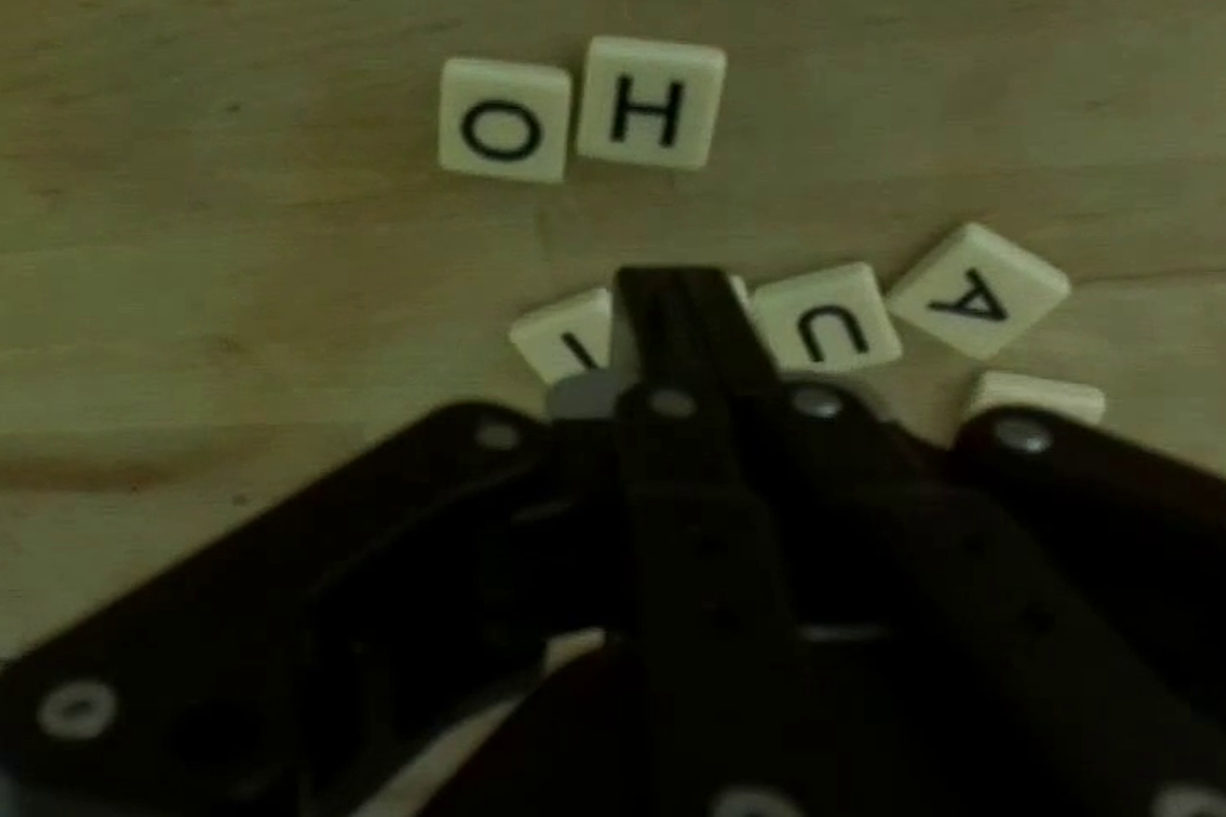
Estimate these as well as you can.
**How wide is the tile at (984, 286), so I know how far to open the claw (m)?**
0.019 meters

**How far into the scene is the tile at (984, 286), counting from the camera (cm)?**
18.6 centimeters

